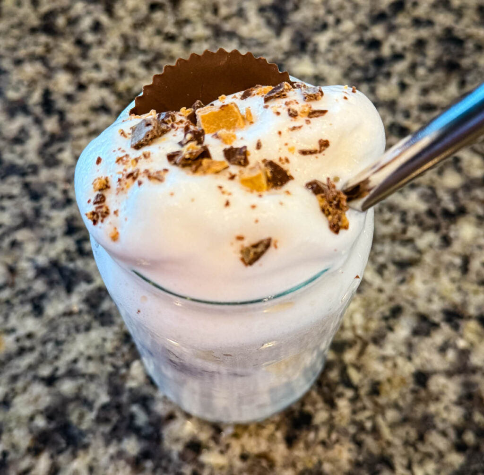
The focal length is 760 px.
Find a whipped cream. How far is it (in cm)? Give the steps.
Location: (222, 206)
Edge pixels: (89, 231), (382, 151)
Apparent span = √((382 − 89)² + (231 − 151)²) = 304 px
Physical span ≈ 8.3 cm
Distance = focal length × physical span ÷ apparent span = 760 × 8.3 ÷ 304 = 20.8 cm
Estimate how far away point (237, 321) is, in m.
0.214
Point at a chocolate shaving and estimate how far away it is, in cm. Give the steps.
Location: (331, 203)
Edge pixels: (317, 179), (344, 228)
Apparent span = √((344 − 317)² + (228 − 179)²) = 56 px
Physical span ≈ 1.6 cm
Distance = focal length × physical span ÷ apparent span = 760 × 1.6 ÷ 56 = 21.7 cm
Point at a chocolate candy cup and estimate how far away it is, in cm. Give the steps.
Location: (206, 80)
Edge pixels: (136, 97), (276, 65)
Apparent span = √((276 − 136)² + (97 − 65)²) = 144 px
Physical span ≈ 4.8 cm
Distance = focal length × physical span ÷ apparent span = 760 × 4.8 ÷ 144 = 25.3 cm
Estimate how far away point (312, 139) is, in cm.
21.5
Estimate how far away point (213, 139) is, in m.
0.216
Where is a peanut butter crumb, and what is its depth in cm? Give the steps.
Location: (220, 118)
Edge pixels: (198, 118), (243, 117)
Apparent span = √((243 − 198)² + (118 − 117)²) = 45 px
Physical span ≈ 1.3 cm
Distance = focal length × physical span ÷ apparent span = 760 × 1.3 ÷ 45 = 22.0 cm
